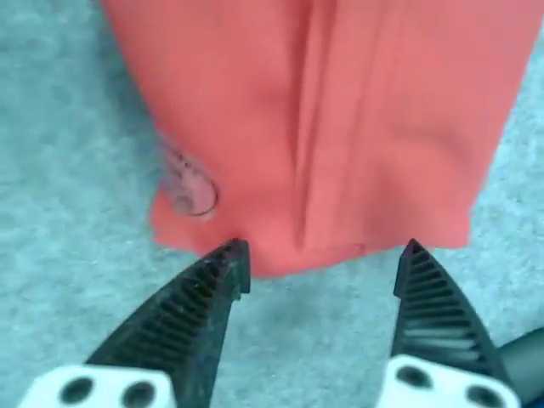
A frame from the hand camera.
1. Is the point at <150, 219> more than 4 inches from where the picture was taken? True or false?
true
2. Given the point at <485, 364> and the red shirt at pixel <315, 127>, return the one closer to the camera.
the point at <485, 364>
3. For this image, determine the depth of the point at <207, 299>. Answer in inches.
It's about 4.1 inches away.
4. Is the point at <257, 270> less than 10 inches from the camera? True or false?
true
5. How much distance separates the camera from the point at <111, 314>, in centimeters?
Roughly 14.9 centimeters.
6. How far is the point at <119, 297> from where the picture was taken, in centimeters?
Roughly 14.7 centimeters.
